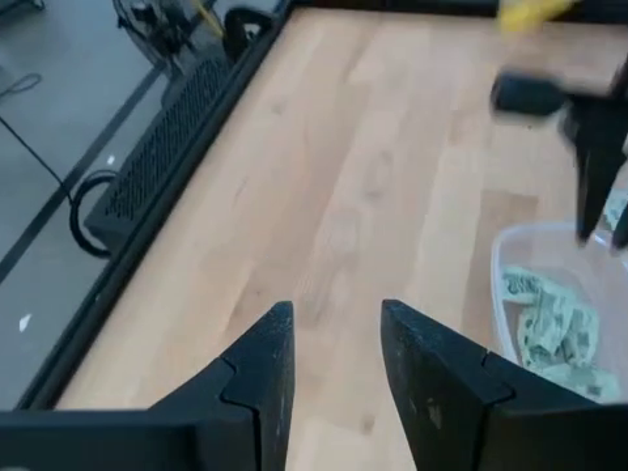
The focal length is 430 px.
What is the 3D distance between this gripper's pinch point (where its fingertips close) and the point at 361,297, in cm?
26.7

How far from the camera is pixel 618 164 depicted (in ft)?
0.841

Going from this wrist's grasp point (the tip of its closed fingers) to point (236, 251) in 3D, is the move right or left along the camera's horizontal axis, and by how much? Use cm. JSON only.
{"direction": "left", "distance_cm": 8.2}

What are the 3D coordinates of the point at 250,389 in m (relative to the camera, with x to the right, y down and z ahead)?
(-0.009, 0.023, 0.062)

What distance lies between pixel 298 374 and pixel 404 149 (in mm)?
261

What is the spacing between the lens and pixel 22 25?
2544 mm

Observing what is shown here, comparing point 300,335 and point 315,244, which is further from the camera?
point 315,244

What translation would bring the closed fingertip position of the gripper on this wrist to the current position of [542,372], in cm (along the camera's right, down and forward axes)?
(16.3, 8.1, 20.8)

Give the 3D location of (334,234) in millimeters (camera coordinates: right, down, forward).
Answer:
(19, -1, 411)

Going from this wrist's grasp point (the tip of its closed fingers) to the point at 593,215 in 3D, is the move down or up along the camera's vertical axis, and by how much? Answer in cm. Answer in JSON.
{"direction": "up", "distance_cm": 3.3}

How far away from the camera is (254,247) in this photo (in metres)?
0.413

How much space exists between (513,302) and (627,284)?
92mm

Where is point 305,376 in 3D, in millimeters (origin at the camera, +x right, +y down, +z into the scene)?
(-7, 113, 340)

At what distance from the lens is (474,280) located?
0.369 m

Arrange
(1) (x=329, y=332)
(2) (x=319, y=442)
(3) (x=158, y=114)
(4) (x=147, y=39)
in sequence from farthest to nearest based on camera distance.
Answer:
1. (4) (x=147, y=39)
2. (3) (x=158, y=114)
3. (1) (x=329, y=332)
4. (2) (x=319, y=442)

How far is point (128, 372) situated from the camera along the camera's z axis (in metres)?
0.357

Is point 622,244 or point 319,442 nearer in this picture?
point 622,244

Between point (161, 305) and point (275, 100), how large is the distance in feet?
0.952

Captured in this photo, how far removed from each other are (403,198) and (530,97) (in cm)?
19.0

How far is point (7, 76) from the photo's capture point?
226.2 cm

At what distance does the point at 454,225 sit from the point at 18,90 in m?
2.578

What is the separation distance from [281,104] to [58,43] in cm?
252.9

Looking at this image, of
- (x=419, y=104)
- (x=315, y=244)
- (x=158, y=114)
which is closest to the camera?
(x=315, y=244)

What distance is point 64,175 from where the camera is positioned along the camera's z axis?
1776mm

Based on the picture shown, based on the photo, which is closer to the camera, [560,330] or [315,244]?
[560,330]

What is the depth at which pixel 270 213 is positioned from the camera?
0.434m

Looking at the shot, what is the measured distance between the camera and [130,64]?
85.24 inches
